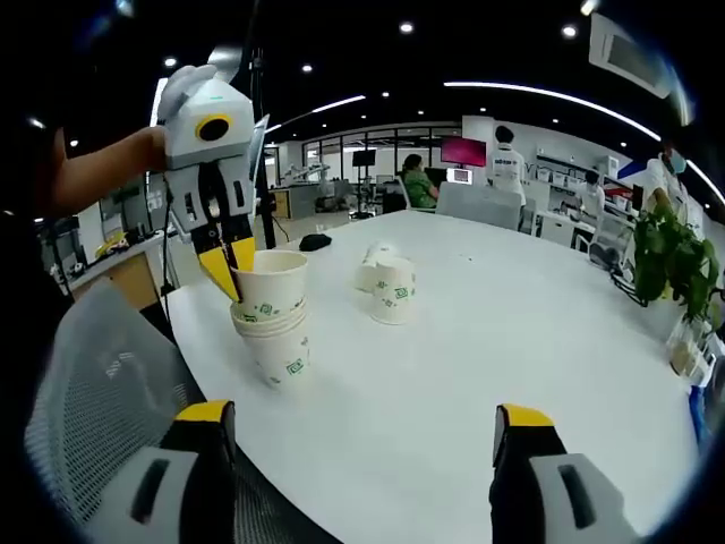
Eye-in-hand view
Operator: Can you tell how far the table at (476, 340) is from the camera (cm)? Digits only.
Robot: 30.6
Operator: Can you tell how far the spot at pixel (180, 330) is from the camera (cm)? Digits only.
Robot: 32.4
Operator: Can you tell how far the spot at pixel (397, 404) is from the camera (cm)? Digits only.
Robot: 22.3
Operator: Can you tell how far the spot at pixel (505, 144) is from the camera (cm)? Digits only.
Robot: 170.6
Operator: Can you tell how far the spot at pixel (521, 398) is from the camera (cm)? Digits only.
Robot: 20.8
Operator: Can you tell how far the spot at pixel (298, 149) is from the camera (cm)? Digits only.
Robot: 503.0
